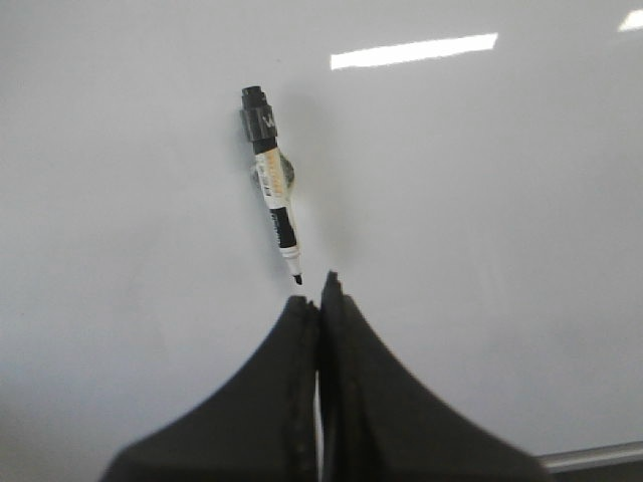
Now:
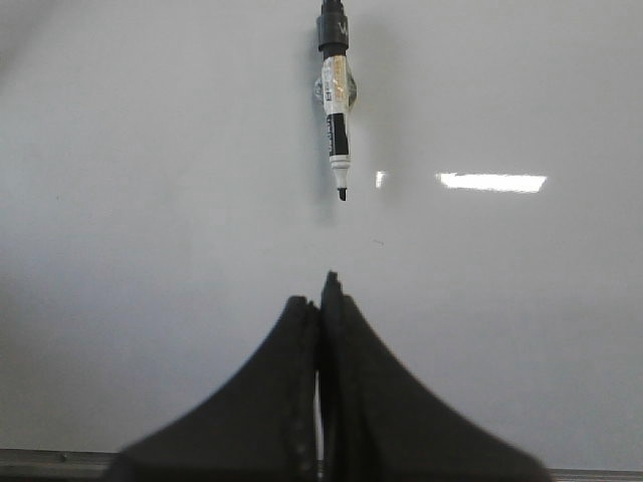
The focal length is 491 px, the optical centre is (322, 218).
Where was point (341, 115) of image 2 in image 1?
[283, 209]
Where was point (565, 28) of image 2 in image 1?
[491, 75]
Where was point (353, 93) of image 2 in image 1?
[290, 176]
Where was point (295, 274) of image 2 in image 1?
hidden
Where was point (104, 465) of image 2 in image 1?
out of view
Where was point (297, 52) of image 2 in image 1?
[227, 138]
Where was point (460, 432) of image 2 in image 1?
on the gripper
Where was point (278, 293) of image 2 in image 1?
hidden
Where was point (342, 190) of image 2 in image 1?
[297, 276]
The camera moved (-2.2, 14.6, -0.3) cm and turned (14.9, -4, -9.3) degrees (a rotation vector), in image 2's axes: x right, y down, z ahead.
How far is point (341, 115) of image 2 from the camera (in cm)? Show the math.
Match in image 1: (283, 209)
Lens distortion: small
With the camera's turn undone = (283, 209) rotated by (-14.9, 4, 9.3) degrees = (308, 335)
Disparity in y = 335 - 115 = 220 px
Pixels from centre = 335 - 218 = 117 px
Depth = (focal length * move down - pixels from centre * move ahead) / disparity = (491 * 14.6 - 117 * (-0.3)) / 220 = (7168.6 - (-35.1)) / 220 = 7203.7 / 220 = 32.7 cm
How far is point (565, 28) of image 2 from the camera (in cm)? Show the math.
Match in image 1: (491, 75)
Lens distortion: small
With the camera's turn undone = (491, 75) rotated by (-14.9, 4, 9.3) degrees = (535, 235)
Disparity in y = 235 - 28 = 207 px
Pixels from centre = 235 - 218 = 17 px
Depth = (focal length * move down - pixels from centre * move ahead) / disparity = (491 * 14.6 - 17 * (-0.3)) / 207 = (7168.6 - (-5.1)) / 207 = 7173.7 / 207 = 34.7 cm
